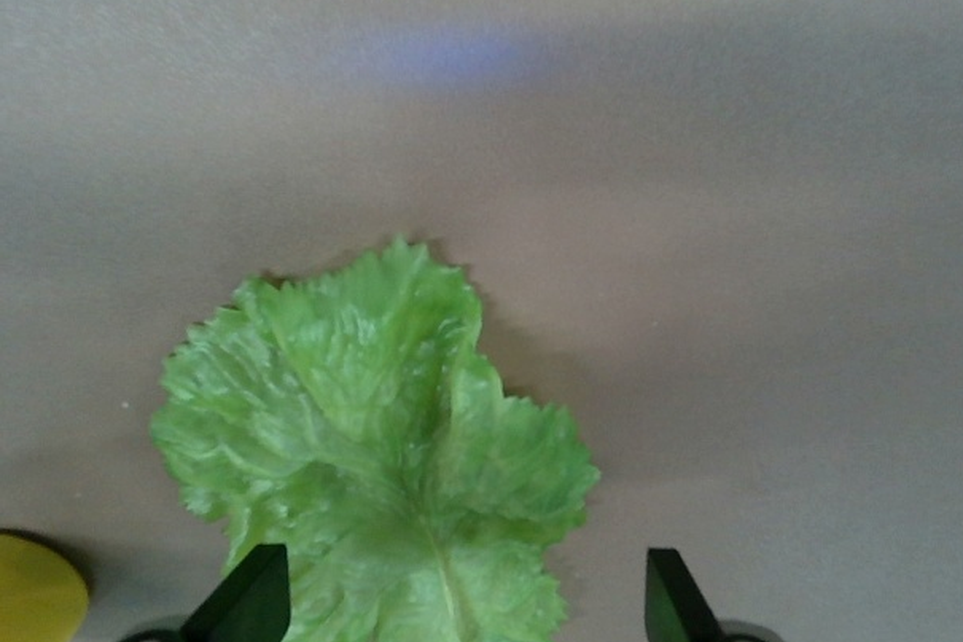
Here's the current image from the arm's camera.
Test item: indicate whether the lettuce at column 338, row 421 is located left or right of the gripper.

left

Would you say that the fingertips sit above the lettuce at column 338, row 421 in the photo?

no

